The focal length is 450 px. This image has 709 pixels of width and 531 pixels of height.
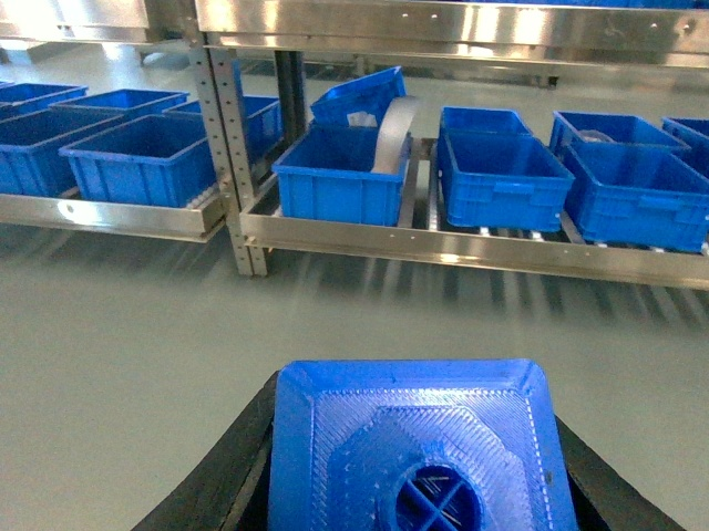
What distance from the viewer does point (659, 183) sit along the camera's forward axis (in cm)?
147.9

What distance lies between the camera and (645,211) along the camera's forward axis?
1.196m

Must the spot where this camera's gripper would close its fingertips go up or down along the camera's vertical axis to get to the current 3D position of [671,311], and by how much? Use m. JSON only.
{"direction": "down", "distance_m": 0.092}

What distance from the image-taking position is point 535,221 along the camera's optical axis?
1293 mm

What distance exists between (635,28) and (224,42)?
0.862 metres

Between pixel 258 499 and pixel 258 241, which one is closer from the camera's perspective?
pixel 258 499

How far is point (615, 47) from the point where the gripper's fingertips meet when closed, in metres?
1.047

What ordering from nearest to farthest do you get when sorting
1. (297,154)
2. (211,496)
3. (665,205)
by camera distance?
(211,496) → (665,205) → (297,154)

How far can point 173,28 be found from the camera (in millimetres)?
1068

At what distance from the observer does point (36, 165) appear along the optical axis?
136.9cm

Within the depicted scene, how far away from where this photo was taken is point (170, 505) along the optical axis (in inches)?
2.46

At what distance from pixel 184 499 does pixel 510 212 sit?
1.319 meters

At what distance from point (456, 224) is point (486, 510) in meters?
1.294

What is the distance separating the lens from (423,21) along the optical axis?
0.902 meters

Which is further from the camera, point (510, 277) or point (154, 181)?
point (510, 277)

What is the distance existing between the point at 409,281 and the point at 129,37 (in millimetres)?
1115

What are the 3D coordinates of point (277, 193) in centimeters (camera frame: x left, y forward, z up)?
(28.1, 145.2, 27.8)

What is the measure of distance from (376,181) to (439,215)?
305 millimetres

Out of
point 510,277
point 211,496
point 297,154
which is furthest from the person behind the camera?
point 510,277

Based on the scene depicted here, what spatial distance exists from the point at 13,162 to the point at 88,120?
525 mm

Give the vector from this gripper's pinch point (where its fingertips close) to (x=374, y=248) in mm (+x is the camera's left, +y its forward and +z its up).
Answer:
(-23, 1194, 109)

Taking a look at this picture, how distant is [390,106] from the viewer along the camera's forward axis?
5.174 feet

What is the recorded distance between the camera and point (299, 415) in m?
0.067

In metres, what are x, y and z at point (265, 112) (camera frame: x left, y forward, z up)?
(0.407, 1.837, 0.688)

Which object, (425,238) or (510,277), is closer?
(425,238)

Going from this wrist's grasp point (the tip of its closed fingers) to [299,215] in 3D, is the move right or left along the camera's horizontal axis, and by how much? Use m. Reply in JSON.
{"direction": "left", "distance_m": 0.195}

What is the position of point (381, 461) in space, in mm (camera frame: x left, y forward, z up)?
(-2, 64, -26)
